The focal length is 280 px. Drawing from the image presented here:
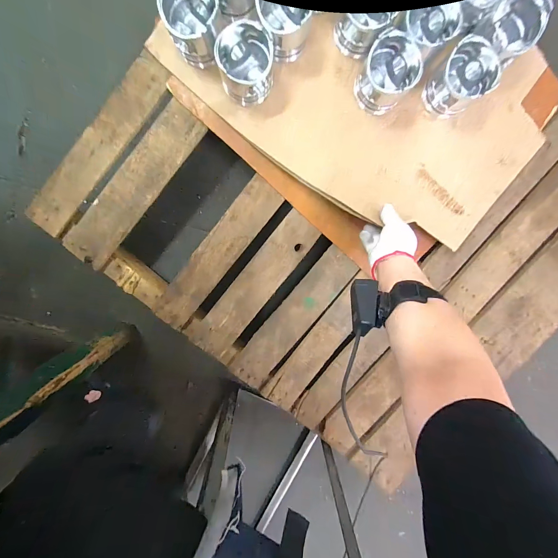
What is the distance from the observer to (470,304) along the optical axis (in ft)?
1.959

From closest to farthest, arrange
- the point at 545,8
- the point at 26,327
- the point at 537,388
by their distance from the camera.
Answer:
the point at 545,8, the point at 26,327, the point at 537,388

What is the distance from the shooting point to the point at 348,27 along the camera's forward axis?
1.520 feet

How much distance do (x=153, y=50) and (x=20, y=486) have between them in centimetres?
63.9

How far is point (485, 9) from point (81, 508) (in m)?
1.145

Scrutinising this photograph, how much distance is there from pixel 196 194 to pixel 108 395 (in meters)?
0.495

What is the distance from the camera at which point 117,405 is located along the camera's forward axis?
25.26 inches

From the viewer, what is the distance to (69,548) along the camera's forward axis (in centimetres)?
52.8

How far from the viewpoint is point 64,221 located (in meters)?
0.537

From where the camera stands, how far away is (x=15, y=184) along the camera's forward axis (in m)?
0.707

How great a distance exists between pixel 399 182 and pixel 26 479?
64.9 cm

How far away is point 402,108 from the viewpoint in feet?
1.739

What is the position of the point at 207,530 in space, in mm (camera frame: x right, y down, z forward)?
(-70, 247, 276)

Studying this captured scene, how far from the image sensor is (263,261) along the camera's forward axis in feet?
1.878

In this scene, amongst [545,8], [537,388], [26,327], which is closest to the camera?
[545,8]

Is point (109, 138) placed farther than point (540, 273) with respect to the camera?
No

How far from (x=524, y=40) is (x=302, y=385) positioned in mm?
731

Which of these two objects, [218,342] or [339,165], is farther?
[218,342]

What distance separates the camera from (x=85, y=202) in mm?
542

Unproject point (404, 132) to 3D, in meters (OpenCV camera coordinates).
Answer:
(0.236, -0.277, 0.532)

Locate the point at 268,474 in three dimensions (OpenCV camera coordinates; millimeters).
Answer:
(-30, 530, 766)

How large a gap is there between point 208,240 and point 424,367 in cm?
43.5

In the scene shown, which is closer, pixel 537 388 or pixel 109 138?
pixel 109 138
